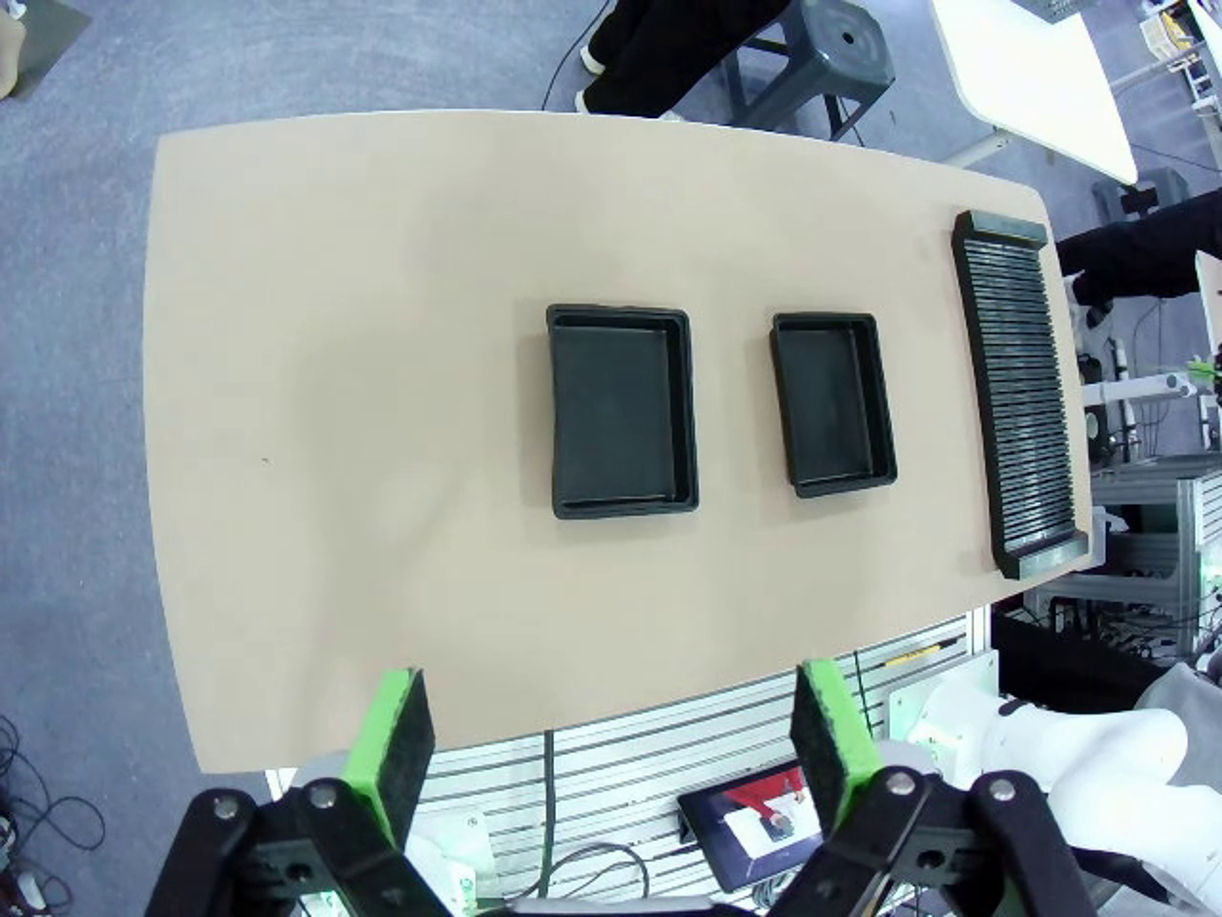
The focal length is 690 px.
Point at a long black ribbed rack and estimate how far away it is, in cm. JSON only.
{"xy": [1020, 400], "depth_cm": 80.3}
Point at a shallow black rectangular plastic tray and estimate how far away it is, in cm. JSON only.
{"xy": [825, 352], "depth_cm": 72.4}
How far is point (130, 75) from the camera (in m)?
1.177
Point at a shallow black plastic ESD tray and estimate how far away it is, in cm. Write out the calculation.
Position in the image: (621, 362)
Edge pixels: (619, 308), (625, 514)
Span in pixels = √((625 - 619)² + (514 - 308)²) = 206 px
Physical span ≈ 18.9 cm
Distance = focal length × physical span / span in pixels = 690 × 18.9 / 206 = 63.3 cm
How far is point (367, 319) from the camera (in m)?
0.570
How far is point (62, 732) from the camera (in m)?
1.114
